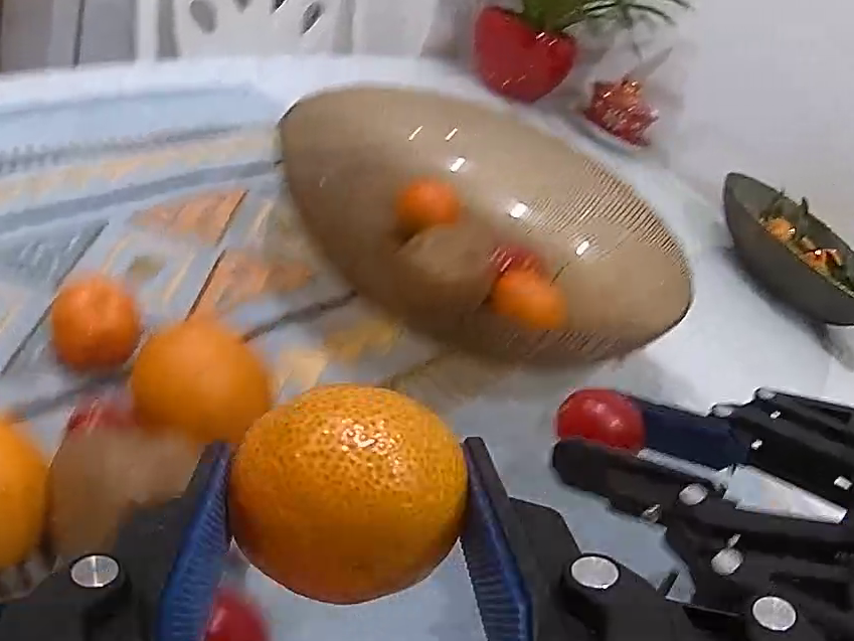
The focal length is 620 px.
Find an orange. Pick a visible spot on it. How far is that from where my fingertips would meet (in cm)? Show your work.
Where the fingertips would meet: pixel (342, 463), depth ≈ 13.1 cm
Orange: pixel (344, 480), depth ≈ 9.7 cm
Forward = object depth − fingertip depth = 9.7 − 13.1 = -3.4 cm
Right of the fingertips ≈ 0.0 cm
Down from the fingertips ≈ -0.6 cm
Distance = √(forward² + right² + down²) = √((-3.4)² + 0.0² + (-0.6)²) = 3.5 cm
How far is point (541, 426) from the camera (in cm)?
31.5
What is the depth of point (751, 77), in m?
0.696
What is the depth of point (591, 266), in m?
0.428
